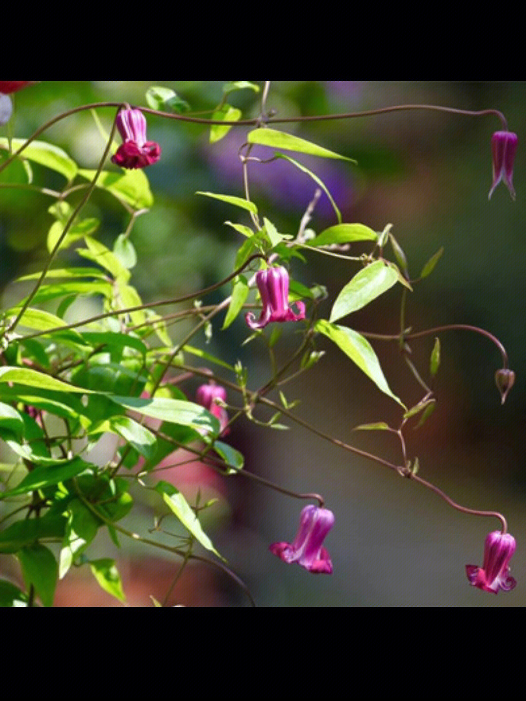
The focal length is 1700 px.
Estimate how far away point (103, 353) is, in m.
0.71
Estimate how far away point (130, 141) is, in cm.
61.5
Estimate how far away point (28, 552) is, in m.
0.68
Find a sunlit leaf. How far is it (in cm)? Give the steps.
Position in the image: (290, 143)
Edge pixels: (248, 134), (354, 161)
Apparent span = √((354 - 248)² + (161 - 134)²) = 109 px
Physical span ≈ 4.1 cm
Depth = focal length · physical span / apparent span = 1700 · 4.1 / 109 = 63.9 cm
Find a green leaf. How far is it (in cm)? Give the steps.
Position in the image: (173, 411)
Edge pixels: (110, 396), (219, 424)
Apparent span = √((219 - 110)² + (424 - 396)²) = 113 px
Physical span ≈ 4.3 cm
Depth = focal length · physical span / apparent span = 1700 · 4.3 / 113 = 64.7 cm
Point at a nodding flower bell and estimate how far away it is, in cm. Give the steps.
Position in the image: (503, 160)
Edge pixels: (504, 132), (511, 198)
Apparent span = √((511 - 504)² + (198 - 132)²) = 66 px
Physical span ≈ 2.5 cm
Depth = focal length · physical span / apparent span = 1700 · 2.5 / 66 = 64.4 cm
